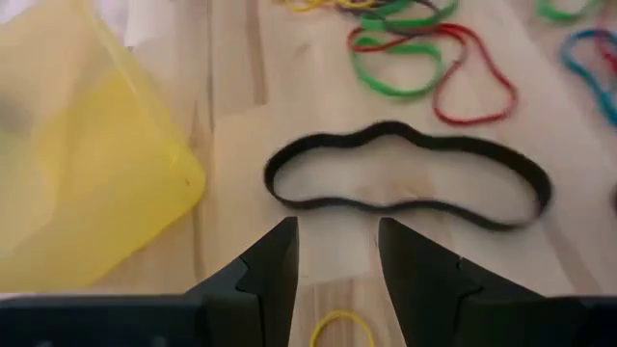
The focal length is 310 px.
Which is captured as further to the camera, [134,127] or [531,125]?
[134,127]

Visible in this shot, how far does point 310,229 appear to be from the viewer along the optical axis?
0.593ft

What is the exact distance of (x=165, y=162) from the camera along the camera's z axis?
157 millimetres

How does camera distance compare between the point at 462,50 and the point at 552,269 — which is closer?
the point at 552,269

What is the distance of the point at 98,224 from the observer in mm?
155

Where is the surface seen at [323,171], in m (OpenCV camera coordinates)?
(0.007, -0.003, 0.193)

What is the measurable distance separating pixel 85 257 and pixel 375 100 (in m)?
0.19

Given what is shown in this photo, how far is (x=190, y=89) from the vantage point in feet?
0.81

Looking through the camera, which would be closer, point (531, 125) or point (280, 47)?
point (531, 125)

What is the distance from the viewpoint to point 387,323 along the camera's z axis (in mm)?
154

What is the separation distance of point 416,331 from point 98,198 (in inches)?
5.67

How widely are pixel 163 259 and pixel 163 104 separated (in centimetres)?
12.3

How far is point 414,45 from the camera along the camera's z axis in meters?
0.21

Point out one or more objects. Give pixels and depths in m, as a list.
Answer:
- lamp (87,183): 0.226 m

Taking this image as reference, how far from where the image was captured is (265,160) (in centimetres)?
20.6

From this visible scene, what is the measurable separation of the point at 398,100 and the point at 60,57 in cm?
26.6

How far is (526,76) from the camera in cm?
18.8

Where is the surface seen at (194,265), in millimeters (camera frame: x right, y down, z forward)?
(-71, 54, 188)
